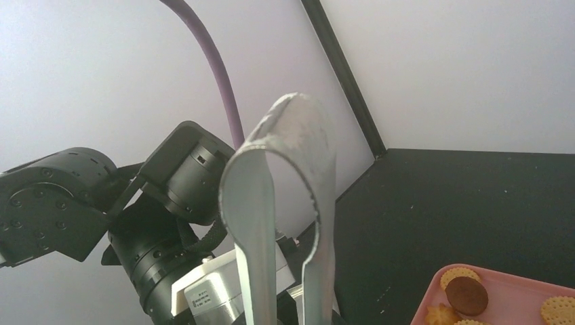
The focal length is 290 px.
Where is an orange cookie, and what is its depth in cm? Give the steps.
Location: (455, 272)
Opposite edges: (440, 281), (475, 272)
Apparent span = √((475 - 440)² + (281 - 272)²) = 36 px
Real span ≈ 4.6 cm
Distance from the camera = focal length · real span / apparent span = 290 · 4.6 / 36 = 37.1 cm
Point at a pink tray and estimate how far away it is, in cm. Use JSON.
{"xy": [518, 294], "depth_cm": 34.7}
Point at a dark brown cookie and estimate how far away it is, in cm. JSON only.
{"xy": [466, 292], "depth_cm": 35.6}
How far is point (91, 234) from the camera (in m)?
0.190
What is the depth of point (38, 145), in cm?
49.2
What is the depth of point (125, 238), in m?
0.214
